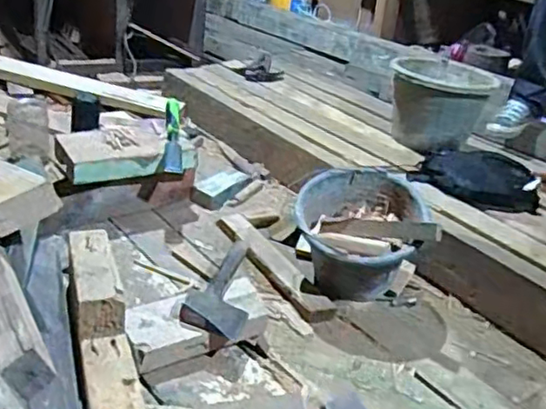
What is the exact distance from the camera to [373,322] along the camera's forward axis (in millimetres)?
1184

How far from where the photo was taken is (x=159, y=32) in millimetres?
2220

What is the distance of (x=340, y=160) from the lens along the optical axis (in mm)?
1520

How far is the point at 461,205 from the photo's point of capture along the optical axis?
1379 millimetres

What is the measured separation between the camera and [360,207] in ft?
4.105

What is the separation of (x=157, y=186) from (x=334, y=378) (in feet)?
1.961

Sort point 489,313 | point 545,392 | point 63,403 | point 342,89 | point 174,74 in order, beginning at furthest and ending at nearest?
1. point 342,89
2. point 174,74
3. point 489,313
4. point 545,392
5. point 63,403

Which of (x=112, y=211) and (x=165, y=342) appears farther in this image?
(x=112, y=211)

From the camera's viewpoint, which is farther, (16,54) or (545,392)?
(16,54)

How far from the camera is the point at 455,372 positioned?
1.101 metres

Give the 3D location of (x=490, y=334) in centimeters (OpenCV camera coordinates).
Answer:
(40.5, 24.1, 120.1)

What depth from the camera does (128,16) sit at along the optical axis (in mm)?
1994

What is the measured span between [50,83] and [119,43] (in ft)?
0.990

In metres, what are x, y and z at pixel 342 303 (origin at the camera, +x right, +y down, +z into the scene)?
(0.129, 0.185, 1.203)

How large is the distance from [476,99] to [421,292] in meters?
0.589

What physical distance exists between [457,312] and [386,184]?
28.9cm

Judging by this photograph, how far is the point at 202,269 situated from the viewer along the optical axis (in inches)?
50.06

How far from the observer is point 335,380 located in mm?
1044

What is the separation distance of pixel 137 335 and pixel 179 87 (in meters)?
1.095

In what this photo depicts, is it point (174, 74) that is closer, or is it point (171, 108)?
point (171, 108)

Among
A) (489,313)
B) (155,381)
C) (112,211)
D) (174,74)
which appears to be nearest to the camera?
(155,381)

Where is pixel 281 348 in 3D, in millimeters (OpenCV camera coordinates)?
(13, 246, 1091)

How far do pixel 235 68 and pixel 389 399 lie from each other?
4.399ft
